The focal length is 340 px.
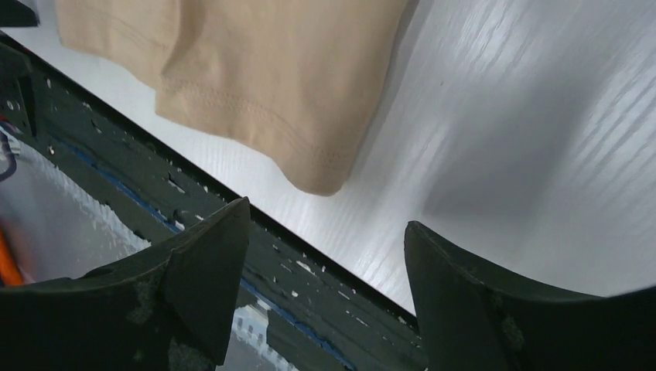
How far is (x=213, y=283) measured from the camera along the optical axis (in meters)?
0.11

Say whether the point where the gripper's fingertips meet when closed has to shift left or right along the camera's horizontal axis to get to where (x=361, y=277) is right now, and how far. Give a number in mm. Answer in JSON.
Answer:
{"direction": "right", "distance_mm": 21}

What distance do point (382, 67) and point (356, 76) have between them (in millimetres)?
13

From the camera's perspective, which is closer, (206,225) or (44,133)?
(206,225)

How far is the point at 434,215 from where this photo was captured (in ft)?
0.50

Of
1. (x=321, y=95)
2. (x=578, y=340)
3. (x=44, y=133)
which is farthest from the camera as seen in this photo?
(x=44, y=133)

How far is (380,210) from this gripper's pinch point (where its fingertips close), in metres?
0.03

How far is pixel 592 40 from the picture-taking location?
10.2cm

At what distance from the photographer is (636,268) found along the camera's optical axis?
0.12 meters

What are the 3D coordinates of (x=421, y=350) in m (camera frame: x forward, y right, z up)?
(0.187, 0.051, -0.092)

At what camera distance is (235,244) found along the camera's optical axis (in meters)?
0.13

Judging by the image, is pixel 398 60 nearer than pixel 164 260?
No

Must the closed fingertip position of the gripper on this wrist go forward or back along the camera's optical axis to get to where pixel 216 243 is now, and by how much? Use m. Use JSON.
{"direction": "back", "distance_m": 0.039}

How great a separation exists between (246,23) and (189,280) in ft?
0.42

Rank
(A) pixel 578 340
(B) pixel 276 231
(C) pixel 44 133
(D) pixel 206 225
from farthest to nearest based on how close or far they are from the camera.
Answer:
(C) pixel 44 133 → (B) pixel 276 231 → (D) pixel 206 225 → (A) pixel 578 340

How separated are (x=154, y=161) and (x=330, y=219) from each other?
0.510 feet

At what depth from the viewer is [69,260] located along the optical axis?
454 mm

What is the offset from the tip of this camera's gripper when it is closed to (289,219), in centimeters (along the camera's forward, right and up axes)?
(5.2, -2.1, -0.3)

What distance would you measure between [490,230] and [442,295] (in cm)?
5.7

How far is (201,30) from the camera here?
0.16 meters

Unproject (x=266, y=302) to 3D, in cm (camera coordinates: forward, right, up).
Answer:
(24.4, -4.7, -8.5)

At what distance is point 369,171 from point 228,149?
0.313 ft

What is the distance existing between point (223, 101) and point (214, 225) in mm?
79

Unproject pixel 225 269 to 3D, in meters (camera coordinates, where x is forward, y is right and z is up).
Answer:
(0.118, -0.037, -0.029)

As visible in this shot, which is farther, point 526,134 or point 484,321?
point 526,134

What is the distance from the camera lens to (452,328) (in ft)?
0.29

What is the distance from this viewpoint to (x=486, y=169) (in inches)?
5.21
